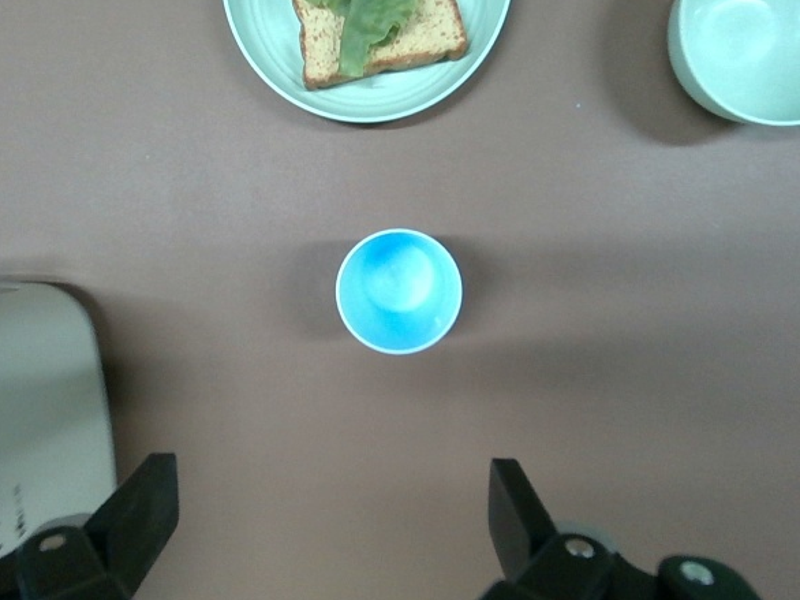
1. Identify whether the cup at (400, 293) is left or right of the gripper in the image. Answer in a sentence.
To center on the cup at (400, 293), the arm must translate right.
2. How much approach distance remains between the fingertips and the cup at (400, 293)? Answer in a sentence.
Counting only the direction the gripper points, the cup at (400, 293) is ahead of the jaw tips by 9.6 inches.
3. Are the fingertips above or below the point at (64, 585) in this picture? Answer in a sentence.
In the picture, the fingertips are above the point at (64, 585).
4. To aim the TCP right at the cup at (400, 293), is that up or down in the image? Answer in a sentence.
Pointing the TCP at the cup at (400, 293) means moving it in the image up.
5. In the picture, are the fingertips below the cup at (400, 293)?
Yes.
